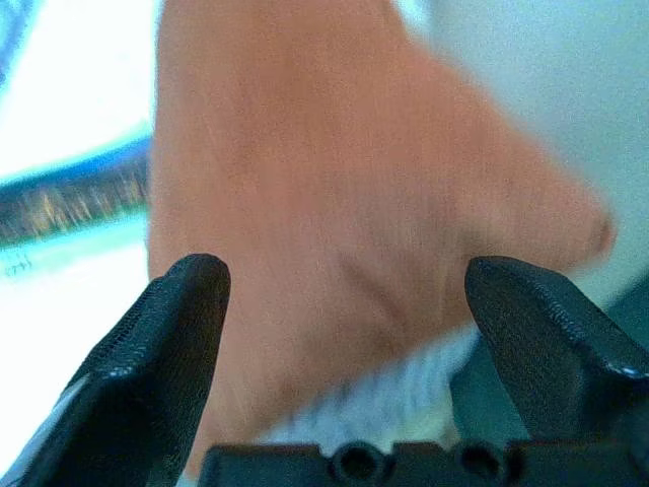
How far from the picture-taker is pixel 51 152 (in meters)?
0.409

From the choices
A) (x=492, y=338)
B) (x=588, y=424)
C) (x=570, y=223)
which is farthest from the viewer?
(x=570, y=223)

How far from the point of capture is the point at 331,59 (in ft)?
0.492

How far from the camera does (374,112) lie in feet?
0.459

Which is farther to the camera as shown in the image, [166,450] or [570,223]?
[570,223]

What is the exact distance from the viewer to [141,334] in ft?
0.214

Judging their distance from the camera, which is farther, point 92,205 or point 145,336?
point 92,205

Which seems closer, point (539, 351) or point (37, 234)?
point (539, 351)

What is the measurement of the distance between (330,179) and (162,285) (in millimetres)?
75

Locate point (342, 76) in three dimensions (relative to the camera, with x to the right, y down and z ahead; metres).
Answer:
(0.006, -0.060, 0.147)

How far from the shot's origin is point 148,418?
6.3 centimetres

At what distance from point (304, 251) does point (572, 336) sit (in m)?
0.088

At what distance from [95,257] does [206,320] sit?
0.954 feet

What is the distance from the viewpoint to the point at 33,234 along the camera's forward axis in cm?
34.3

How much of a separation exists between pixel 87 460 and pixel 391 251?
0.096 m

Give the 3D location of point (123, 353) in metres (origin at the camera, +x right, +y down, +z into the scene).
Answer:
(-0.031, 0.017, 0.062)

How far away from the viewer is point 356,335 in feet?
0.453

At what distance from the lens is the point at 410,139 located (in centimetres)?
13.4

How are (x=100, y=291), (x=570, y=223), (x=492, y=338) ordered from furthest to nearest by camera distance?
(x=100, y=291)
(x=570, y=223)
(x=492, y=338)

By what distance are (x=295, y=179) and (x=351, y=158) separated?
2.1 centimetres

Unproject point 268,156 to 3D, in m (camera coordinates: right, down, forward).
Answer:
(-0.021, -0.032, 0.153)

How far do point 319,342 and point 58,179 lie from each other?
359 millimetres

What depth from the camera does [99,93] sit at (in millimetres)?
468
